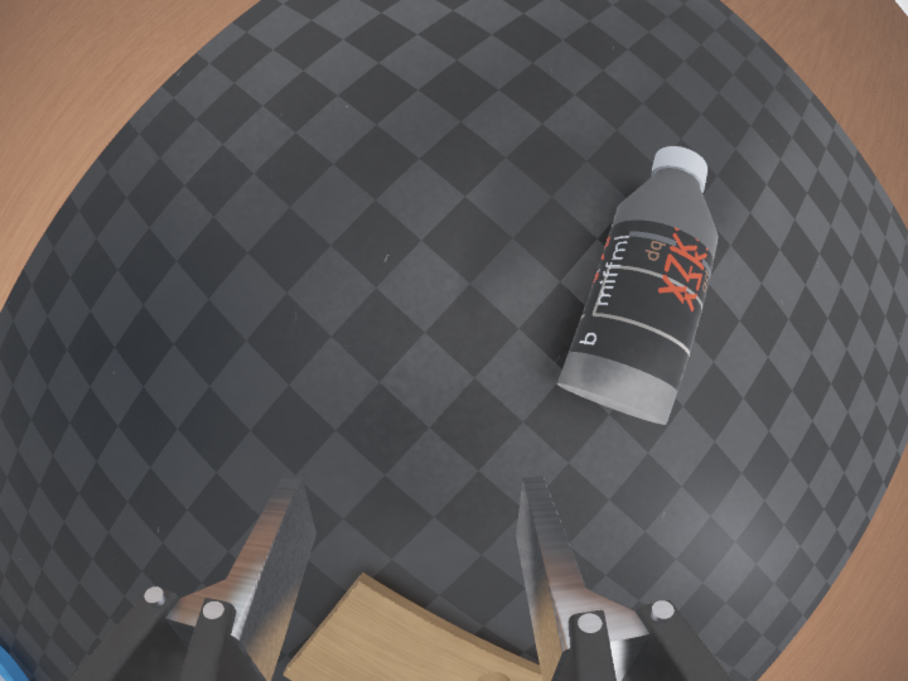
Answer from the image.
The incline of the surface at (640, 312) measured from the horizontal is 26°.
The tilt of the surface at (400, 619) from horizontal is 0°.
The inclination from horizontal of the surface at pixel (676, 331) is 14°.
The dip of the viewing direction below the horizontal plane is 85°.
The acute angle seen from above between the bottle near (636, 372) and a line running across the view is 68°.
